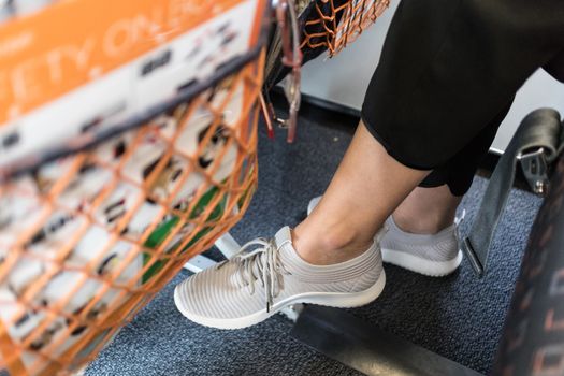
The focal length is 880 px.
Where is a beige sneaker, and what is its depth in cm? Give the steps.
Position in the image: (275, 285)
Opposite edges: (174, 298), (382, 270)
Size in the image = √((382 − 174)² + (298 − 270)²) = 210 px
Real size ≈ 25.3 cm
Depth = focal length × real size / size in the image = 880 × 25.3 / 210 = 106.0 cm
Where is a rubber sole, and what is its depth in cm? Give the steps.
Position in the image: (288, 301)
Opposite edges: (187, 318), (380, 292)
Size in the image = √((380 − 187)² + (318 − 292)²) = 195 px
Real size ≈ 24.2 cm
Depth = focal length × real size / size in the image = 880 × 24.2 / 195 = 109.2 cm
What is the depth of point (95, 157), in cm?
64.7
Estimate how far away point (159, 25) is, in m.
0.642
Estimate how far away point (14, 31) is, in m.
0.589
